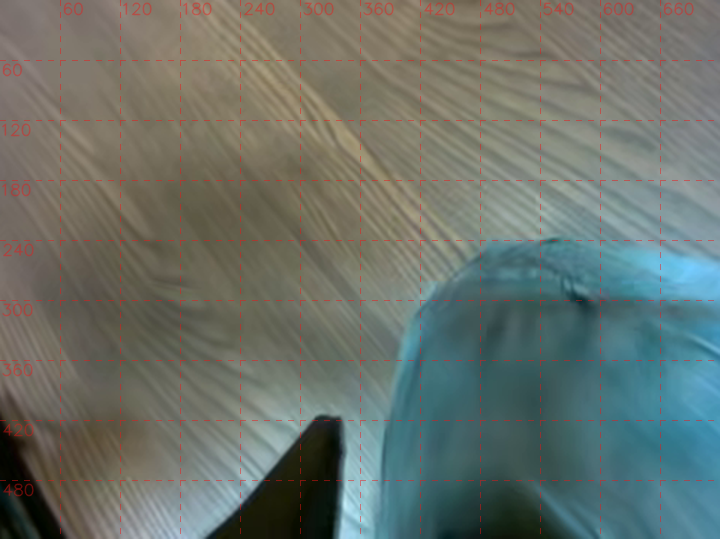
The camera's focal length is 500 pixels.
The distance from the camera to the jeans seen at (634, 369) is 27.4cm.
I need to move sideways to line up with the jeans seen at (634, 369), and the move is 13.8cm right.
